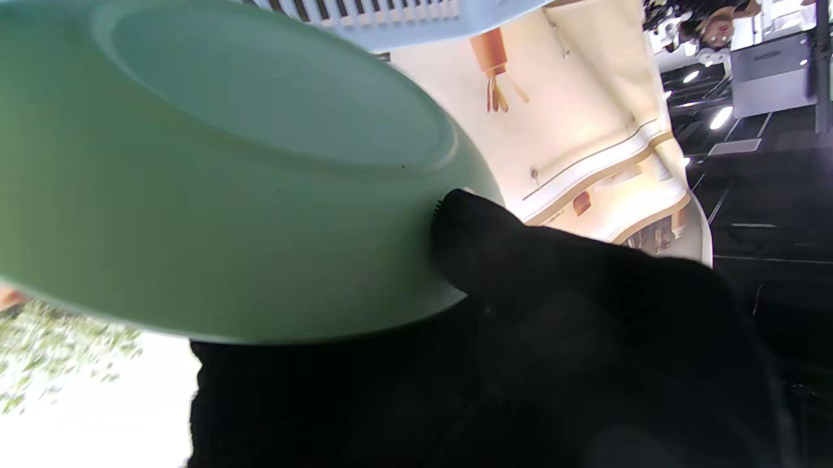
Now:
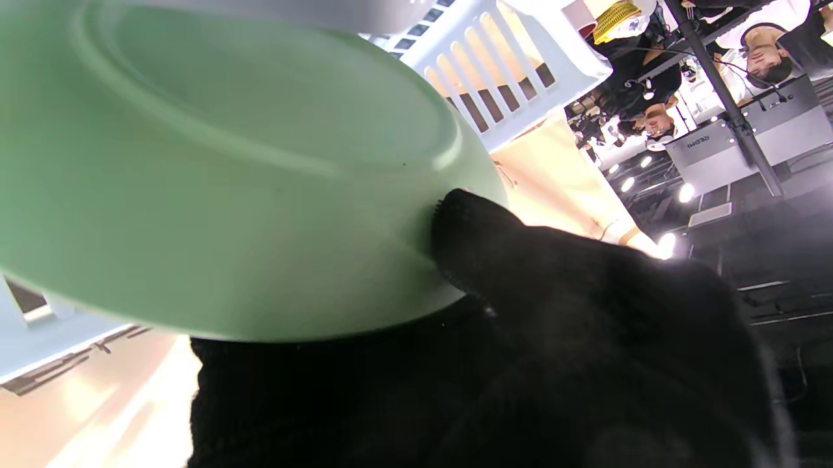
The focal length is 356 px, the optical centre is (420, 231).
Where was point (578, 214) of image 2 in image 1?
[619, 105]
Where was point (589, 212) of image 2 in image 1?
[630, 106]
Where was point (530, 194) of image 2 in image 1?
[577, 68]
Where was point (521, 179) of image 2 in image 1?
[574, 50]
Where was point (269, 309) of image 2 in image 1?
moved
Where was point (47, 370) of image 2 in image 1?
hidden
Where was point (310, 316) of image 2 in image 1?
moved
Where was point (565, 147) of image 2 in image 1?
[629, 25]
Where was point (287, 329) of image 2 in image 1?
moved
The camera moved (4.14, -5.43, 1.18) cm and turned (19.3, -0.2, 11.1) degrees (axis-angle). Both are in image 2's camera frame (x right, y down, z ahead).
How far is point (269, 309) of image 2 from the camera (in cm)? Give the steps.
In image 1: it moved, so can't triangulate
Estimated depth ≈ 7.8 cm
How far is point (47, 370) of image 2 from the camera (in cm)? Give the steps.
In image 1: hidden, so can't triangulate
Estimated depth ≈ 36.8 cm
